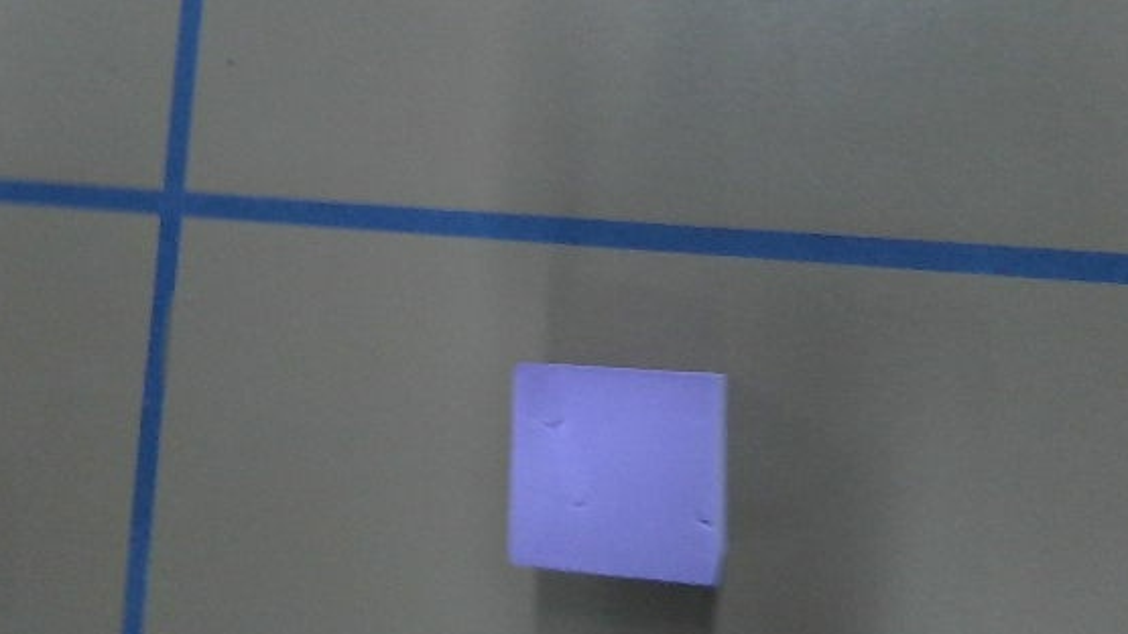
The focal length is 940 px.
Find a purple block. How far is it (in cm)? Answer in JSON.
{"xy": [616, 446], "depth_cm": 24.1}
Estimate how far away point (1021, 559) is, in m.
0.274
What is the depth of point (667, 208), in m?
0.309
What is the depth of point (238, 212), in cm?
34.8
